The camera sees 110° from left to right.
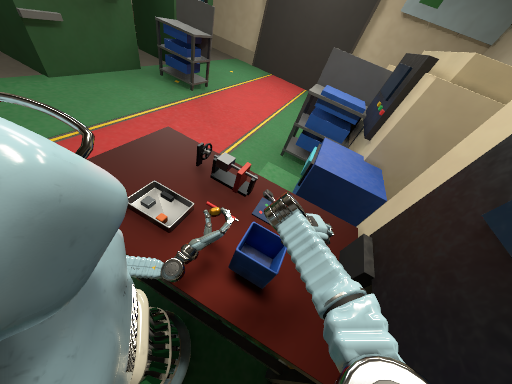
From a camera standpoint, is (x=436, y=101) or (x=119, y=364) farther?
(x=436, y=101)

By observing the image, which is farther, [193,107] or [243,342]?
[193,107]

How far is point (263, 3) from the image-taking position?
6265 mm

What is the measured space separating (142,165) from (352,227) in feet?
4.520

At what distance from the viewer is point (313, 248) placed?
0.275 m

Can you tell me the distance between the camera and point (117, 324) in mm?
275

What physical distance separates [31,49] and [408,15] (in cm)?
854.2

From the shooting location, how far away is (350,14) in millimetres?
5480

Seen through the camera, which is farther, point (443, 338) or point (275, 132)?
point (275, 132)

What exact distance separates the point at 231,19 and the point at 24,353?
376.28 inches

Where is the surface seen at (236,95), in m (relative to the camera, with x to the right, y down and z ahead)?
(-0.499, -2.470, 4.629)

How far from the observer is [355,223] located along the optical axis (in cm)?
164.1

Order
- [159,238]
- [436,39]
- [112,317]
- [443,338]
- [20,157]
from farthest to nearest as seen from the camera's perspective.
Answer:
1. [436,39]
2. [159,238]
3. [443,338]
4. [112,317]
5. [20,157]

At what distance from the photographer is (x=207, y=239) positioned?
63.2 cm

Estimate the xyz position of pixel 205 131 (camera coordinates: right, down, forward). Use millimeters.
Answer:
(-863, -1033, 3089)

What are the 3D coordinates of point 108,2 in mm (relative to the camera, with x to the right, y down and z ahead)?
(-2503, -3216, 3069)

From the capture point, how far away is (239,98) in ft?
14.917

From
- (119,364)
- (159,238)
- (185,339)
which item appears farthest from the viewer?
(185,339)

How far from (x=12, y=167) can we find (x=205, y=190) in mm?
997

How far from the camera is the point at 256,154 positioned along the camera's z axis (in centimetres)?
304.7

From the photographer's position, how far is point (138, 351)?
0.424 metres

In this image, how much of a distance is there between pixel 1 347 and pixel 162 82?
488.5 cm

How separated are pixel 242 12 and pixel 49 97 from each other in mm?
7088
